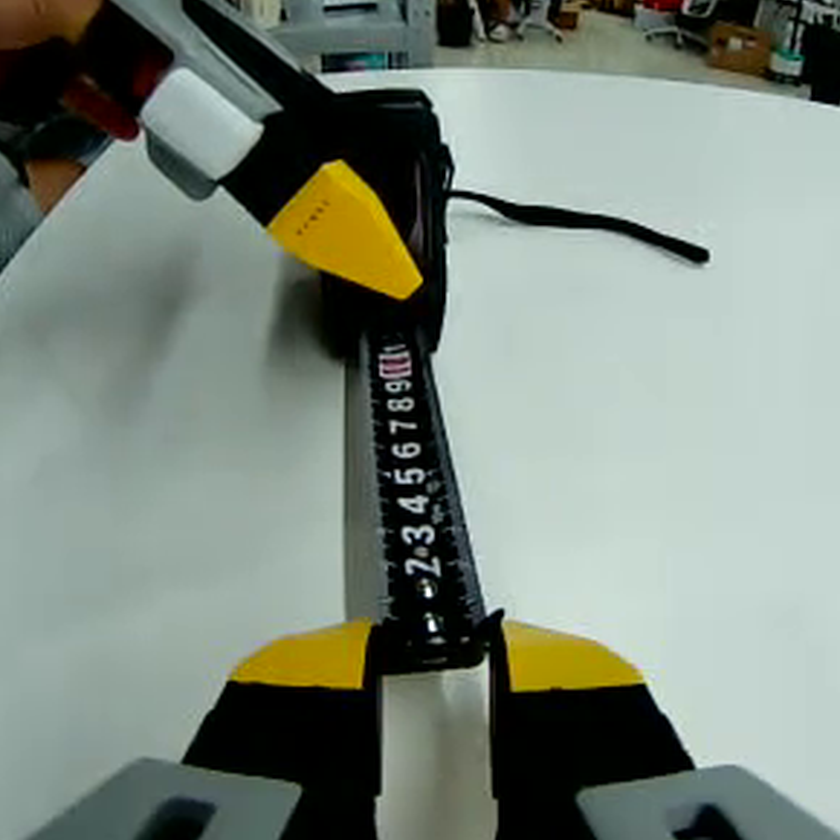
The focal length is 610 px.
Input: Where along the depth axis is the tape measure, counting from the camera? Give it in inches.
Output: The range from the camera to the tape measure is 5 inches.
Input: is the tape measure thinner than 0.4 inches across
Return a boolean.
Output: False
